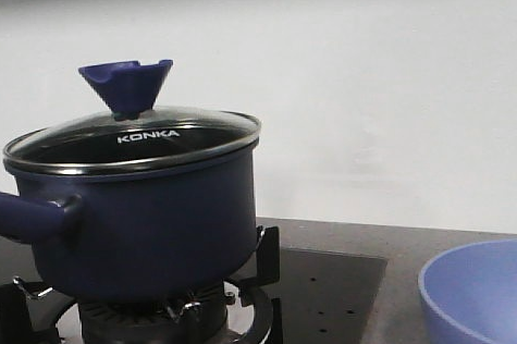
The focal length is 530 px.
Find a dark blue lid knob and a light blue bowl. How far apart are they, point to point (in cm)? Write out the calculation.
Dark blue lid knob: pixel (127, 86), depth ≈ 32.7 cm
Light blue bowl: pixel (495, 296), depth ≈ 35.1 cm
Gap across the image ≈ 27.0 cm
Depth gap = 35.1 - 32.7 = 2.4 cm
Total distance = √(gap across the image² + depth gap²) = √(27.0² + 2.4²) = 27.1 cm
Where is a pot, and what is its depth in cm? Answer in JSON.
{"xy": [132, 209], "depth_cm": 30.0}
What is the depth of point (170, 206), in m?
0.30
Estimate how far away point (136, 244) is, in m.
0.31
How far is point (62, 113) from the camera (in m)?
0.70
